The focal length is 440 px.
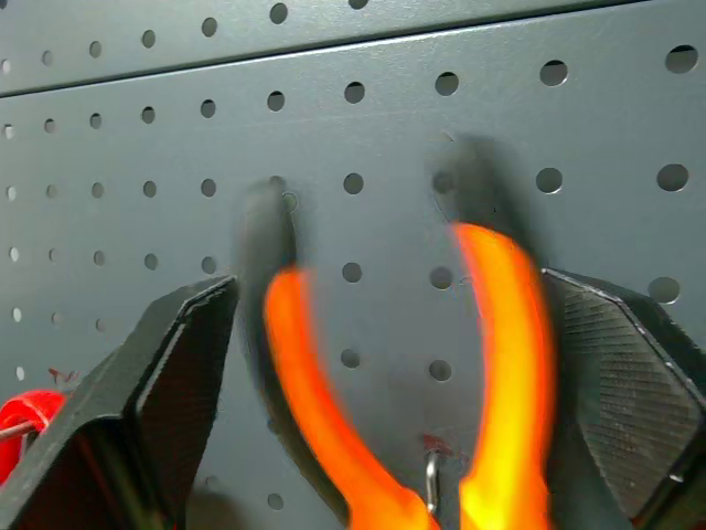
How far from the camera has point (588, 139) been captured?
113 millimetres

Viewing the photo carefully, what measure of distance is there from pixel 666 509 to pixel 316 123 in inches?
4.99

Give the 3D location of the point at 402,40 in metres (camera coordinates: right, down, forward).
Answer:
(0.016, -0.067, 0.129)

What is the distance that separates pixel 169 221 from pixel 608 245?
0.149m

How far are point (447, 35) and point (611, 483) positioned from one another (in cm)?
11.6

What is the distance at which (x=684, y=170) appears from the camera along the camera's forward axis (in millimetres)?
107

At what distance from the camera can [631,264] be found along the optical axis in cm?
11.2

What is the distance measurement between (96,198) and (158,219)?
0.037m

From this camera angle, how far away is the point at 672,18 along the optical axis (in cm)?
10.4

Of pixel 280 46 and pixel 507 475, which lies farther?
pixel 280 46

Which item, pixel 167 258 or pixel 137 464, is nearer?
pixel 137 464

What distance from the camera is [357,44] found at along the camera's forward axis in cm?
13.4

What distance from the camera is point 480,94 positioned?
0.398 feet

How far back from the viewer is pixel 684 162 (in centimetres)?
10.6

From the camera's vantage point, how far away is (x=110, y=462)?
0.058 metres

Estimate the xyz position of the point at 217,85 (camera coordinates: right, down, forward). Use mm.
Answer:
(-46, -64, 155)

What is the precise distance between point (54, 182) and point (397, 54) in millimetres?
163

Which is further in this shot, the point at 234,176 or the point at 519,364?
the point at 234,176

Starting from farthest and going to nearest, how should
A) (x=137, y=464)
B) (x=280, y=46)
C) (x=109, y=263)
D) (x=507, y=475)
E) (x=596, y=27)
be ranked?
(x=109, y=263) > (x=280, y=46) > (x=596, y=27) > (x=507, y=475) > (x=137, y=464)

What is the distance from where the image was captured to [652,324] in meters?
0.069

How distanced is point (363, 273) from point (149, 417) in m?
0.085

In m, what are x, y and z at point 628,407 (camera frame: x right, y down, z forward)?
(0.046, 0.024, 0.071)

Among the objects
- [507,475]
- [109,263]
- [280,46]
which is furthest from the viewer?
[109,263]
